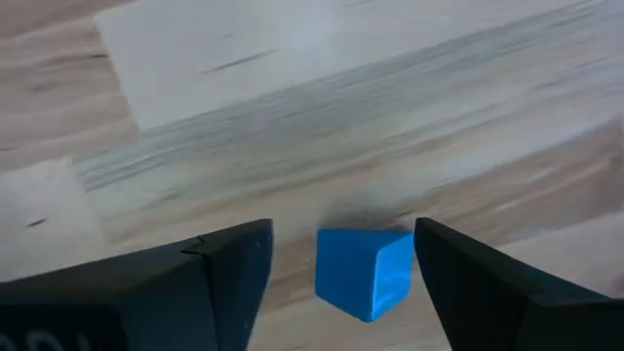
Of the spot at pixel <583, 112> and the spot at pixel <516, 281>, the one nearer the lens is the spot at pixel <516, 281>.
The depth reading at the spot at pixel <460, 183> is 5.1 inches.
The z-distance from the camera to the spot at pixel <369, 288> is 4.6 inches.
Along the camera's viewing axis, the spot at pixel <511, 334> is 2.4 inches out.
